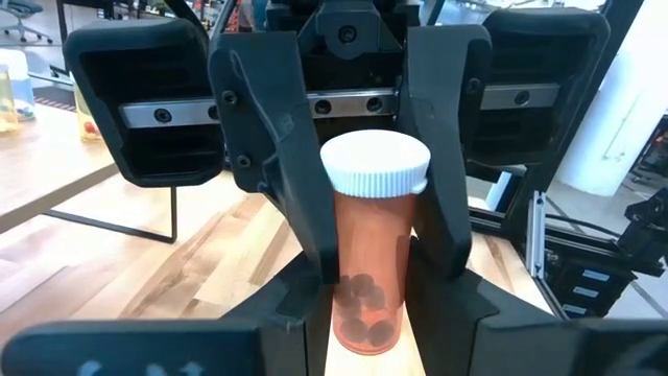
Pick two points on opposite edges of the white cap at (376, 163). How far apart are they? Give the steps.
Real span ≈ 2.3 cm
Endpoints: (324, 163), (428, 163)
Apparent span = 428 − 324 = 104 px
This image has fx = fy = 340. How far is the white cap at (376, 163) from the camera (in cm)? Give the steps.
Depth = focal length × real span / apparent span = 340 × 2.3 / 104 = 7.5 cm
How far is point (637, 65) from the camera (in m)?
2.863
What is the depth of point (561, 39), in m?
0.125
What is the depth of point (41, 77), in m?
3.410
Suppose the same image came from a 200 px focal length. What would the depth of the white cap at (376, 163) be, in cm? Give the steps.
Depth = focal length × real span / apparent span = 200 × 2.3 / 104 = 4.4 cm
